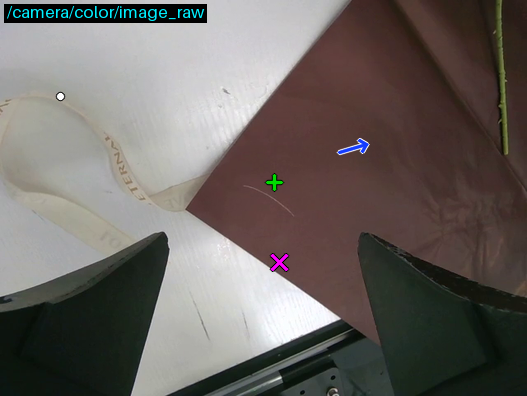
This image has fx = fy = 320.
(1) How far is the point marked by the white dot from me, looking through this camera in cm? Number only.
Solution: 23.8
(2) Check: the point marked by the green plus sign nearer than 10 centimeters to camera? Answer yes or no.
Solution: no
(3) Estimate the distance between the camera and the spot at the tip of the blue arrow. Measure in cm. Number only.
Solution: 32.7
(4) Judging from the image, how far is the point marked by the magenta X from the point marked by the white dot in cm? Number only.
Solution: 23.5
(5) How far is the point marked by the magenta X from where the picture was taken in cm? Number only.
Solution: 32.9
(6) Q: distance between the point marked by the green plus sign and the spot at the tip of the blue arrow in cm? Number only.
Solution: 10.4
